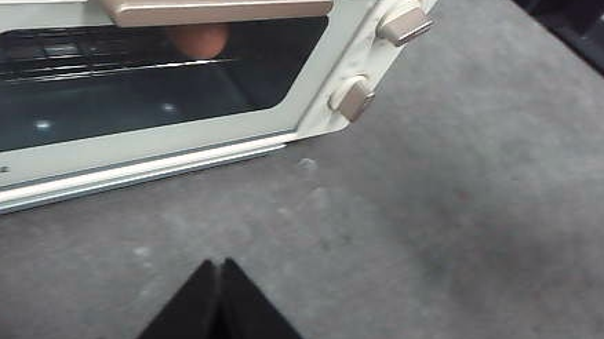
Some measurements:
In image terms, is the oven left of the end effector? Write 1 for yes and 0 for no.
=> 1
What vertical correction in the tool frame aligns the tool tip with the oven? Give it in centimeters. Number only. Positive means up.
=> 2.5
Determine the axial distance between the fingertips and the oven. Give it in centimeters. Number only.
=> 17.5
